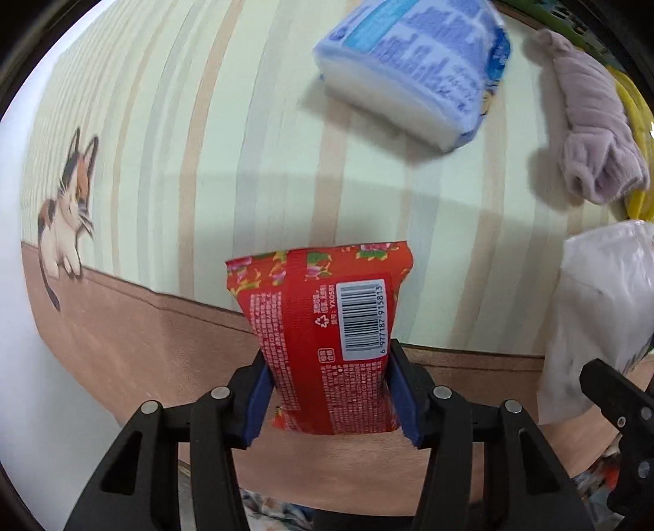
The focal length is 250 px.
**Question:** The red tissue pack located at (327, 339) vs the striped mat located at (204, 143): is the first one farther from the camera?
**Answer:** no

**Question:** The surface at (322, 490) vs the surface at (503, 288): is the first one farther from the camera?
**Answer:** yes

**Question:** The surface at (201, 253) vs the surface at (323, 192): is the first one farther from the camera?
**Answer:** yes

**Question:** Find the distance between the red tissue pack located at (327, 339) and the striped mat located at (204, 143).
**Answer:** 13.6cm

